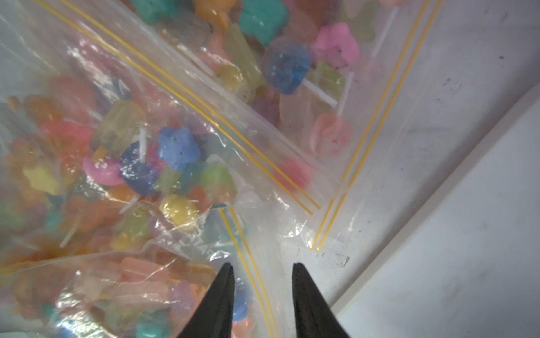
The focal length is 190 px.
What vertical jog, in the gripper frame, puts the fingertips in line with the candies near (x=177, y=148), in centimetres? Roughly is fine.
up: 5

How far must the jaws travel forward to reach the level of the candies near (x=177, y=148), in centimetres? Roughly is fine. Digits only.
3

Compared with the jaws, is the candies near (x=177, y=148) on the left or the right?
left

